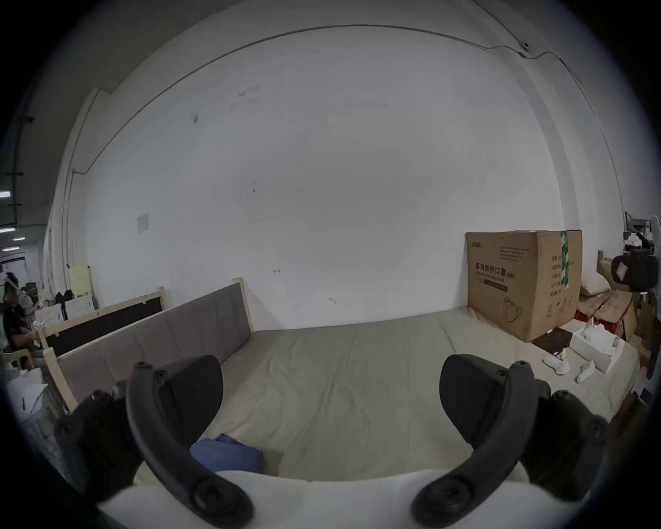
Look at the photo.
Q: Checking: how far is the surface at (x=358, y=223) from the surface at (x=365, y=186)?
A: about 231 millimeters
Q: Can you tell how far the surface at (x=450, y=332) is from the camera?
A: about 853 millimeters
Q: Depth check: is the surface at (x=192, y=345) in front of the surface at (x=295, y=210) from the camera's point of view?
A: yes
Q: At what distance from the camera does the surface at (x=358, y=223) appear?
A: about 1145 millimeters
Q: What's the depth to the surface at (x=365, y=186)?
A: about 1114 millimeters
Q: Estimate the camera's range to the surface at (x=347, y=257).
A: about 1173 millimeters
